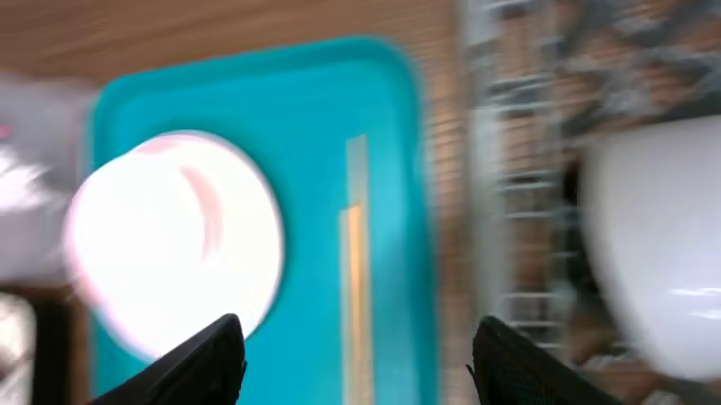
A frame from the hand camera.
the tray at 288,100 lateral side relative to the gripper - Left
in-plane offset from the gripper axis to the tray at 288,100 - Left by 5.7 cm and up by 2.2 cm
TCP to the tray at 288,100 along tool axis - 23.1 cm
